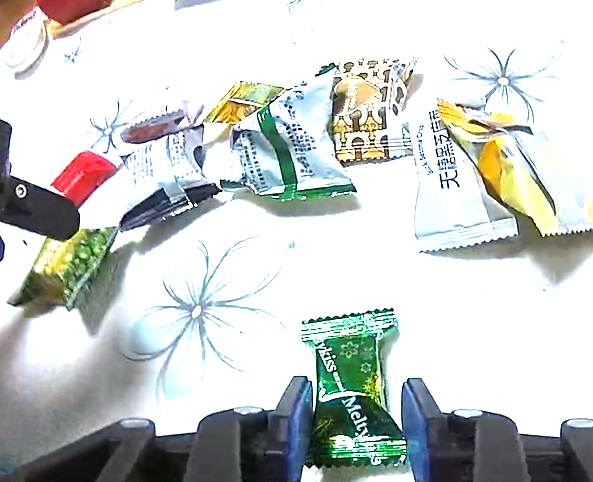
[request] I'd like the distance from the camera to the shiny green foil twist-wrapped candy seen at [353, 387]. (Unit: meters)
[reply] Close to 0.148 meters.
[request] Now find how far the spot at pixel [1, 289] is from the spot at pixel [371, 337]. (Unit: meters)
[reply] About 0.237 meters.
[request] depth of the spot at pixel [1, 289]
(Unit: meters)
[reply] About 0.282 meters.
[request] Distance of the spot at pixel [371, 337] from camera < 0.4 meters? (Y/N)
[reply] Y.
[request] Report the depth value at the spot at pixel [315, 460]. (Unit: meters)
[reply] I'd say 0.146 meters.
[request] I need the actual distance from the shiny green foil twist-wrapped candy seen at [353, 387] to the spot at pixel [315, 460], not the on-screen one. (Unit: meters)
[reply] Just about 0.025 meters.
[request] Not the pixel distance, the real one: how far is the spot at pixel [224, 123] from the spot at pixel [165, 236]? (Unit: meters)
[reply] About 0.067 meters.
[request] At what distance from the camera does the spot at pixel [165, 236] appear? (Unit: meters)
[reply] The spot at pixel [165, 236] sits about 0.253 meters away.
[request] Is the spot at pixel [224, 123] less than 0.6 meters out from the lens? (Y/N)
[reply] Y.
